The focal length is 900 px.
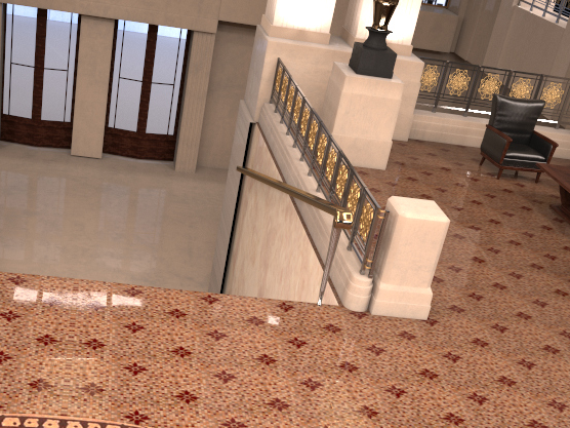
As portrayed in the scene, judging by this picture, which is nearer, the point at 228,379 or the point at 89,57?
the point at 228,379

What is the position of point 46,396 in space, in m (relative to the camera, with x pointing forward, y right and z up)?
(5.02, -1.37, -1.03)

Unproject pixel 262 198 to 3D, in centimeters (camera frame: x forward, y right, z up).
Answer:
(1040, -25, 17)

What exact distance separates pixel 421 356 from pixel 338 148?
2.30 meters

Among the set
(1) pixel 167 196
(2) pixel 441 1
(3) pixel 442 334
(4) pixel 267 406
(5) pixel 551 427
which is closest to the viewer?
(4) pixel 267 406

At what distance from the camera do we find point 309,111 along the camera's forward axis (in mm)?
9296

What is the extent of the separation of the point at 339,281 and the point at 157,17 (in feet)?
37.3

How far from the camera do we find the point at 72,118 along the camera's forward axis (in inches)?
723

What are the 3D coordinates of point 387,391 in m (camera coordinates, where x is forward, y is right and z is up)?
(5.84, 0.67, -1.15)

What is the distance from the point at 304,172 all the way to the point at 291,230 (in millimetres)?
599

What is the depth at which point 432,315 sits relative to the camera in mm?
7077

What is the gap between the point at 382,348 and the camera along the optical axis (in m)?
6.40

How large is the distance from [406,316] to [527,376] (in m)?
1.00

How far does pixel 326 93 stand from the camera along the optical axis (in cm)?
1076

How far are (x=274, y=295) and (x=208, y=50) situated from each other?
956cm

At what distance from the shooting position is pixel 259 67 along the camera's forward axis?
11.5 meters

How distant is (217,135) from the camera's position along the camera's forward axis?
1906 centimetres

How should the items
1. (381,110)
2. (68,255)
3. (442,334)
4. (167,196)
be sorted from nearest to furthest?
(442,334)
(381,110)
(68,255)
(167,196)

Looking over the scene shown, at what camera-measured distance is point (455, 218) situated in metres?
9.39

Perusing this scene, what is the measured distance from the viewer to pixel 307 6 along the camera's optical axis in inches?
447

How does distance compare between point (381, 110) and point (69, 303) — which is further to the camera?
point (381, 110)

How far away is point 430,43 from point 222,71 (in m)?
4.03
